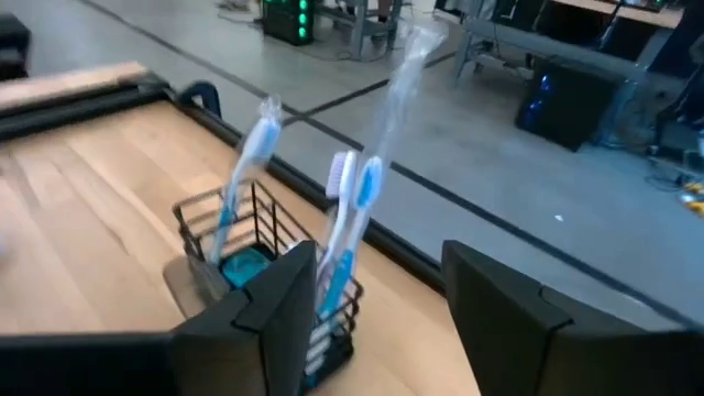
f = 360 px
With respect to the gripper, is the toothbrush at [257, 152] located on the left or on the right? left
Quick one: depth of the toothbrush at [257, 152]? 23.6 cm
